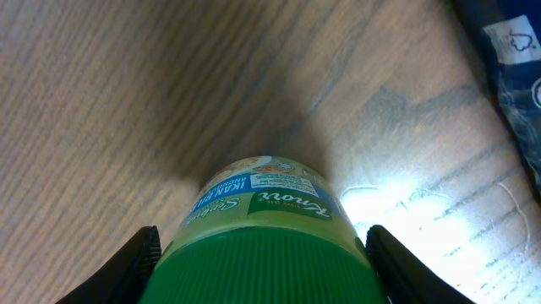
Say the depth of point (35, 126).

Approx. 135 millimetres.

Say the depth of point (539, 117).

Approx. 95 millimetres.

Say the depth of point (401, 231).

Approx. 127 millimetres.

